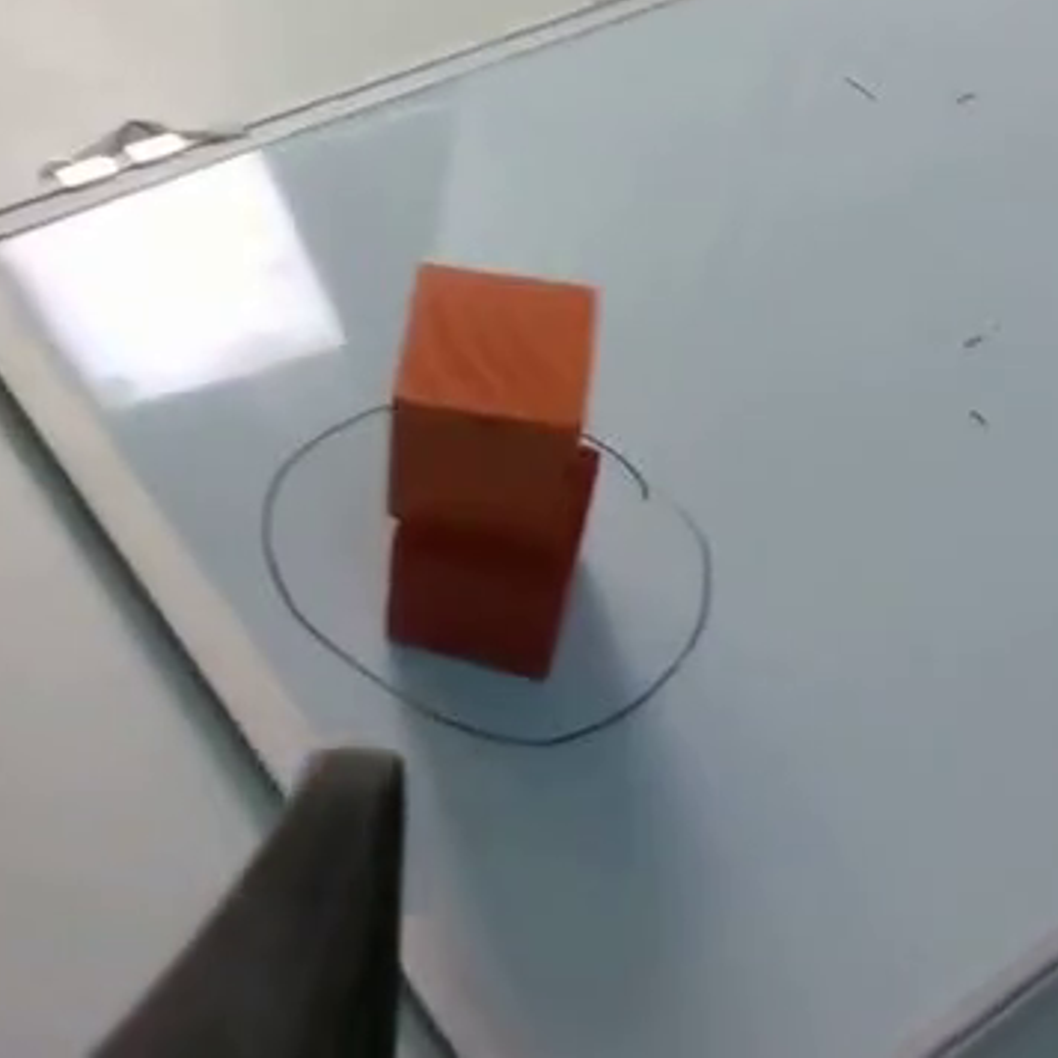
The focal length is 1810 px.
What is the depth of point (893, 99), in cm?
72.0
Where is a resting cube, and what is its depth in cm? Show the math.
Pixel: (497, 346)
Edges: (472, 531), (508, 278)
Apparent size = sqrt((508 - 472)**2 + (531 - 278)**2) = 256 px
True size ~ 6.8 cm
Distance = focal length * true size / apparent size = 1810 * 6.8 / 256 = 48.1 cm
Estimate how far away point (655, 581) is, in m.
0.549
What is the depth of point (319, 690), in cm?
51.1
